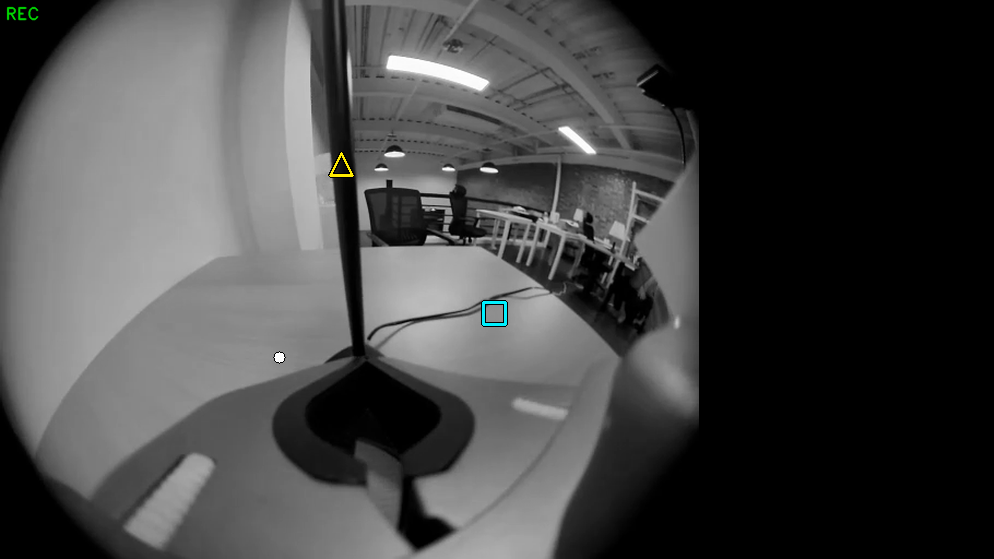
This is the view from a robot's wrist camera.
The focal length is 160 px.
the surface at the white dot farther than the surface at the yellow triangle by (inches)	3
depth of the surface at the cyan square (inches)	8
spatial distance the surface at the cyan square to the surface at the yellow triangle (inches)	11
